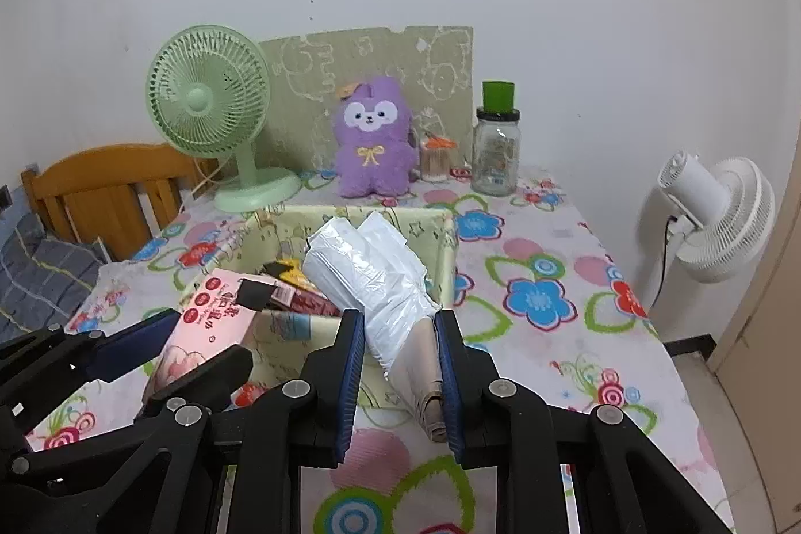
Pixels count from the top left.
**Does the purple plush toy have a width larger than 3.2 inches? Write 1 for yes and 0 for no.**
1

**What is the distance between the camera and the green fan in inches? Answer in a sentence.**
From the lens, the green fan is about 16.6 inches away.

